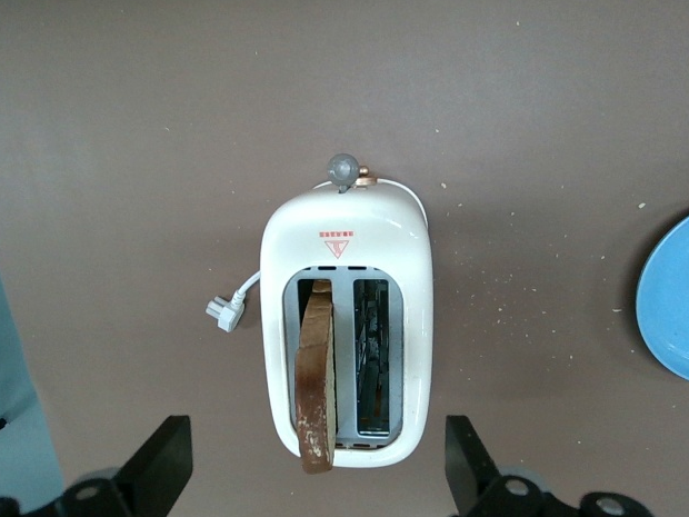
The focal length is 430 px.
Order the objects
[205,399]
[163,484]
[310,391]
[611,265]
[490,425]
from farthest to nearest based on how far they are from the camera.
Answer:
[205,399], [490,425], [611,265], [310,391], [163,484]

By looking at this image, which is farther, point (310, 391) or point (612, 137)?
point (612, 137)

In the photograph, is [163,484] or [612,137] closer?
[163,484]

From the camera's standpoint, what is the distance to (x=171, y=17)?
436 millimetres

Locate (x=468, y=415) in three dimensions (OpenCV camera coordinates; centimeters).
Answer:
(14.4, 18.3, 49.8)

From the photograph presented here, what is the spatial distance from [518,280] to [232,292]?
31.7 centimetres

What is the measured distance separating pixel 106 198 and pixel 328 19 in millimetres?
312

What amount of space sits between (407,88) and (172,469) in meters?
0.39

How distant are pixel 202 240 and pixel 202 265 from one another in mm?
29

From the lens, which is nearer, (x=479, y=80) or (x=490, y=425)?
(x=479, y=80)

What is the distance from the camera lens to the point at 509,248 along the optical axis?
449mm

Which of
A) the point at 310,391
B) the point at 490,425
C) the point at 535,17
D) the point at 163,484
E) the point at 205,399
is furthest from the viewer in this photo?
the point at 205,399

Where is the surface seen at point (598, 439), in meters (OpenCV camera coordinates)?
(0.290, 0.207, 0.485)

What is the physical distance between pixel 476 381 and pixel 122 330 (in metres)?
0.43

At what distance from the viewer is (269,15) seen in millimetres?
424

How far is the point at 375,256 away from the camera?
0.992 feet

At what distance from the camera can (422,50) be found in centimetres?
41.5

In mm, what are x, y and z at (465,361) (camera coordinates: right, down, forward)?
(136, 117, 483)

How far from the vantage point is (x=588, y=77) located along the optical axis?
40.3cm

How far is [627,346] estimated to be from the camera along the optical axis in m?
0.46

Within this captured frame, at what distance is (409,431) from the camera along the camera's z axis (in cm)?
33.0

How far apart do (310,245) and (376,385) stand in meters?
0.13

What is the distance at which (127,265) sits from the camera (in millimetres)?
506
